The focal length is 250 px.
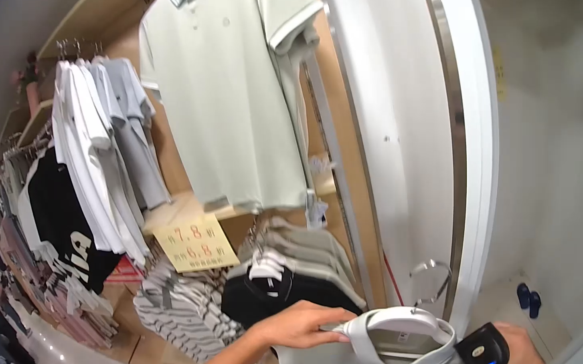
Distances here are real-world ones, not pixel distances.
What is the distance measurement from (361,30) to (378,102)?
32.7 centimetres

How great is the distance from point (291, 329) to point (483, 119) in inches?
22.32

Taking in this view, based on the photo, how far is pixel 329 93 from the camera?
872 millimetres

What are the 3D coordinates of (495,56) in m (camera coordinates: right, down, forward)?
(0.990, -0.636, 0.776)

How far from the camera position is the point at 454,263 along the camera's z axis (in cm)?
65.2

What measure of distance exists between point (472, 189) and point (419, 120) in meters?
0.47

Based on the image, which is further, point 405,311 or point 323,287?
point 323,287

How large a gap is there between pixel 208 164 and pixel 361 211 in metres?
0.71

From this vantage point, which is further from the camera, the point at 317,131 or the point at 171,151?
the point at 171,151

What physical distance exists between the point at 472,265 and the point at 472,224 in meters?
0.17

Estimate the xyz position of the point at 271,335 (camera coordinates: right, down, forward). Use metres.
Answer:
(-0.038, 0.237, 0.326)

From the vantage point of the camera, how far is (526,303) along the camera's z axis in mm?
1060

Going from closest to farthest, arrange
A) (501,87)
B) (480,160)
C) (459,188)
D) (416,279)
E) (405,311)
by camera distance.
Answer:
(405,311) < (480,160) < (459,188) < (501,87) < (416,279)

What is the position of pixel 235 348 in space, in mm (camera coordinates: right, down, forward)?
(-106, 285, 343)

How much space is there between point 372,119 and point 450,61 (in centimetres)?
59.3

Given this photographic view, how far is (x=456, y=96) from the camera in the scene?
448mm

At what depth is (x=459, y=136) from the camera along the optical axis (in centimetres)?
48.4

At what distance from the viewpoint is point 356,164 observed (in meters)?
0.96

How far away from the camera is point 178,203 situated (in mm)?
948

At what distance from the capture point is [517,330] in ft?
0.65

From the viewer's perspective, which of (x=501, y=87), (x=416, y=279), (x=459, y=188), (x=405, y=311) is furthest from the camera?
(x=416, y=279)

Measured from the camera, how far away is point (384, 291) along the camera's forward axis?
128.3cm

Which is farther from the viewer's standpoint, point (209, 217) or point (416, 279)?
point (416, 279)
